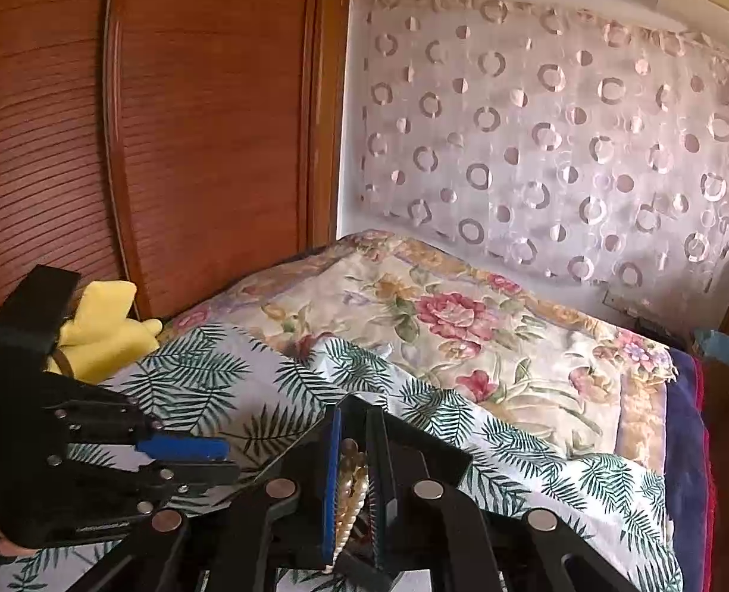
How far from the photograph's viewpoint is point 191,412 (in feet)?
1.155

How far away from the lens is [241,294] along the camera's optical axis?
992 millimetres

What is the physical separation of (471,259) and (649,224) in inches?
41.46

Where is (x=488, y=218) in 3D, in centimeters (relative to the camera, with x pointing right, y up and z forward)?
(67.8, 43.3, 190.1)

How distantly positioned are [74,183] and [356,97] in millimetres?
1793

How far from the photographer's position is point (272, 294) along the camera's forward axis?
1.006 metres

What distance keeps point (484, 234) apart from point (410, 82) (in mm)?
958

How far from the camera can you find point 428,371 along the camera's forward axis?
841mm

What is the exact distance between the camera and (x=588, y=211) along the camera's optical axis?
1.573 m

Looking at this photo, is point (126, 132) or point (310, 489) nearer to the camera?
point (310, 489)

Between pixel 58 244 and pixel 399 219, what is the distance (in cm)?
185.1

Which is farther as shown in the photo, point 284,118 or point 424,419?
point 284,118

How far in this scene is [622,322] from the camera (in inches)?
64.52

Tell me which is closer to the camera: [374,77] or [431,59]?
[431,59]

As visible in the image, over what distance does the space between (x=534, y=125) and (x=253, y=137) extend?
53.26 inches

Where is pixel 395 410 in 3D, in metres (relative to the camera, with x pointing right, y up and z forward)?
(0.063, -0.229, 0.713)

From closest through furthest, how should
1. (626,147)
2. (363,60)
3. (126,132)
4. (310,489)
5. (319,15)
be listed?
(310,489), (126,132), (319,15), (626,147), (363,60)

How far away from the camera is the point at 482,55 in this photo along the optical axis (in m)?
1.539

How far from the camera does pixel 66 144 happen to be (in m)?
0.579

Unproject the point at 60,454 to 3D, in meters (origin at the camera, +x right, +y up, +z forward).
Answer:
(-0.151, -0.075, 0.122)

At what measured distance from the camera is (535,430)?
69.1 cm

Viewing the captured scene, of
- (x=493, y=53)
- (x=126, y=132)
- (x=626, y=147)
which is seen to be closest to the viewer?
(x=126, y=132)

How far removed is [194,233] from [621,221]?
1.860m
